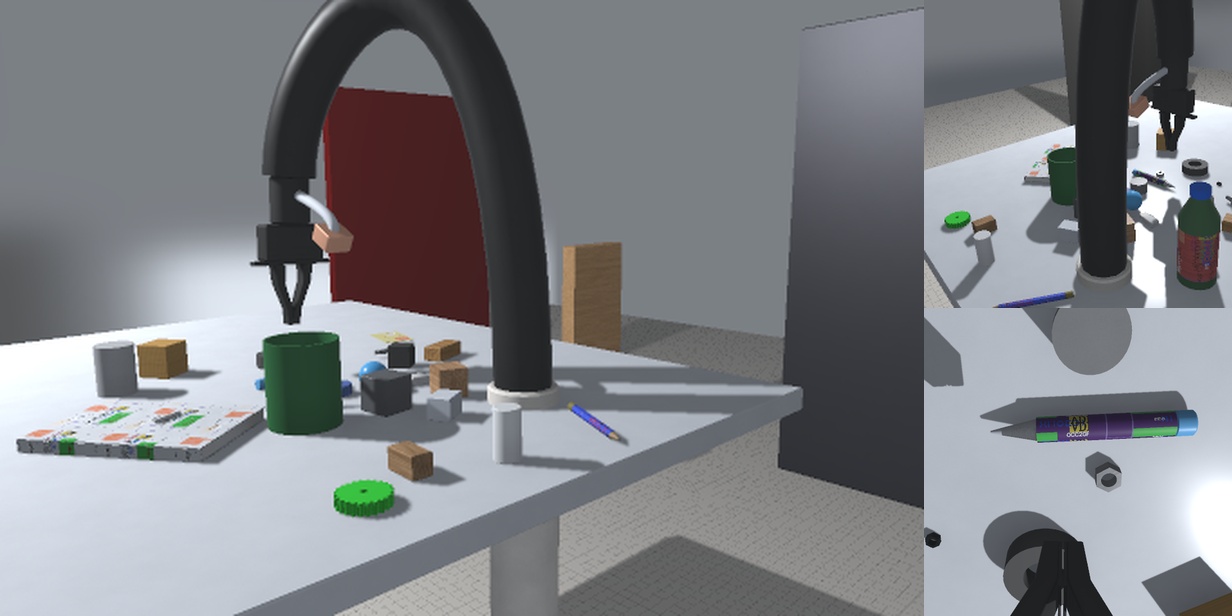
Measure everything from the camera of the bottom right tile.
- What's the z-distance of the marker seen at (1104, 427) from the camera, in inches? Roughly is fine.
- 7 in, roughly.
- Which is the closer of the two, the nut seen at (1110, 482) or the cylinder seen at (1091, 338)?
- The cylinder, I think.
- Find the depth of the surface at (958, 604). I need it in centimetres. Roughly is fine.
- 27 cm, roughly.
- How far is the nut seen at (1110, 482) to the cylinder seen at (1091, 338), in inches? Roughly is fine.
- Best guess: 4 in.
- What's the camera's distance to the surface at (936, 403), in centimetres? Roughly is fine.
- 19 cm or so.
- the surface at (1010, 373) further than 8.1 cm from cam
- yes
